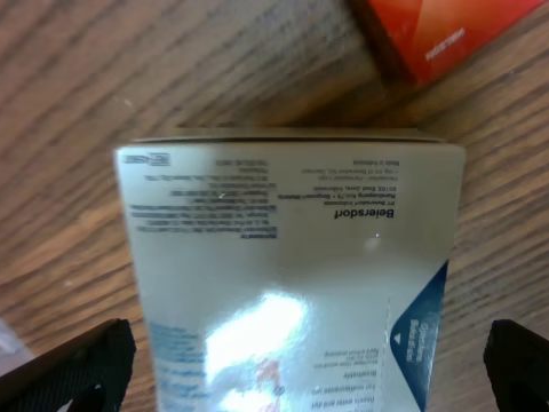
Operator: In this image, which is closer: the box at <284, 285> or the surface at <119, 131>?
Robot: box at <284, 285>
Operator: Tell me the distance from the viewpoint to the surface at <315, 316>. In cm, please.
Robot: 9.6
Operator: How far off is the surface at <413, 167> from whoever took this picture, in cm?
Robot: 8.2
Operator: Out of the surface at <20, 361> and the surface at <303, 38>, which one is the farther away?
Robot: surface at <20, 361>
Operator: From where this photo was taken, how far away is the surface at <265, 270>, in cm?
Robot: 9.2
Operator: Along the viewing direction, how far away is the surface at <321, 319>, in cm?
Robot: 9.7
